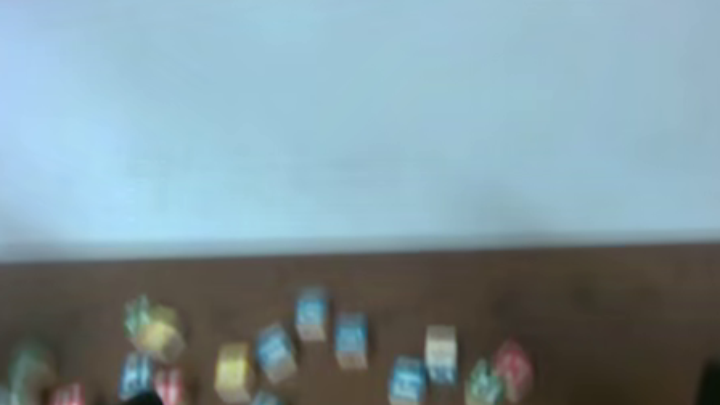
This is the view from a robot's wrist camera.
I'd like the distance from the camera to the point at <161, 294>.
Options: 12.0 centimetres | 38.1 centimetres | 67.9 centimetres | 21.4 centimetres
67.9 centimetres
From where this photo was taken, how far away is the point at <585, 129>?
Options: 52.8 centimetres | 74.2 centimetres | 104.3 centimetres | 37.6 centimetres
52.8 centimetres
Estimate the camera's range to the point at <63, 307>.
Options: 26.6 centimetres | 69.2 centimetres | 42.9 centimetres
69.2 centimetres
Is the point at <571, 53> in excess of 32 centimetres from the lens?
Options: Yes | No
Yes
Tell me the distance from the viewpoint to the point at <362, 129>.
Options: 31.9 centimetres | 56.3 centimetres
56.3 centimetres
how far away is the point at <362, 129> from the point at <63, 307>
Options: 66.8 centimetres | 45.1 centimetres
45.1 centimetres
